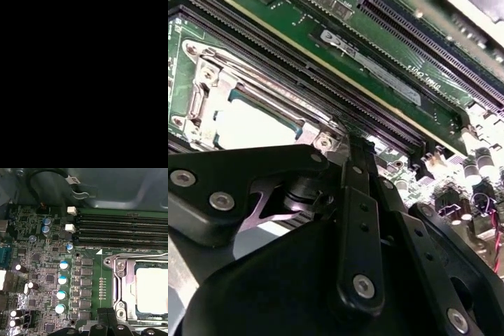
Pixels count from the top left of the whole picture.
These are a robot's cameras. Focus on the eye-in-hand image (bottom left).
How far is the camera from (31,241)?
7.40 inches

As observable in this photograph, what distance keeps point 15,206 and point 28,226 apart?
0.030 meters

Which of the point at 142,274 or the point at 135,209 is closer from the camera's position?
the point at 142,274

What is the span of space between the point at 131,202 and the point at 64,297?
12.4 centimetres

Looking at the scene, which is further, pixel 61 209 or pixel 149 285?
pixel 61 209

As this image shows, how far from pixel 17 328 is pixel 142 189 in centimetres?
17.8

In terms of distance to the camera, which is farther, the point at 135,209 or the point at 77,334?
the point at 135,209

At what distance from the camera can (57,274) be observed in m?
0.178

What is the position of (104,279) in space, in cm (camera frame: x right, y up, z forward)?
(2.1, -2.8, 17.6)

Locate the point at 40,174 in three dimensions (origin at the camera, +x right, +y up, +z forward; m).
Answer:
(-0.038, 0.068, 0.153)

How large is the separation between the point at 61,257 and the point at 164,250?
4.41 inches

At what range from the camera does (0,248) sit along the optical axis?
17.9 centimetres

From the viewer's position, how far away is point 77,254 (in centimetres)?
18.3

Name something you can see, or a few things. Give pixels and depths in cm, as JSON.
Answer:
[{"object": "green motherboard", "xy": [44, 273], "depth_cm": 17.9}, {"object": "cpu", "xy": [156, 291], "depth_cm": 16.3}]

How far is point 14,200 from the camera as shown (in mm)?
159

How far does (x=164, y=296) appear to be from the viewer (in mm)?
162

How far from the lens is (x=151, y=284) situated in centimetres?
16.6

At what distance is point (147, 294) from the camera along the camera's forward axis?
163mm
